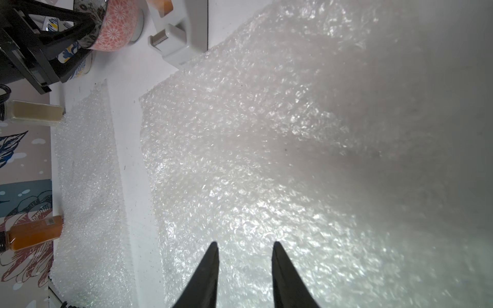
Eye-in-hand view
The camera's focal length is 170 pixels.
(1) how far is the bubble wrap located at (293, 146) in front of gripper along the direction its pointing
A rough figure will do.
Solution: roughly 3 in
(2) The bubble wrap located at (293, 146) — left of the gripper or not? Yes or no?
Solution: no
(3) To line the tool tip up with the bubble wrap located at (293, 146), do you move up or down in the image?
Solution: up
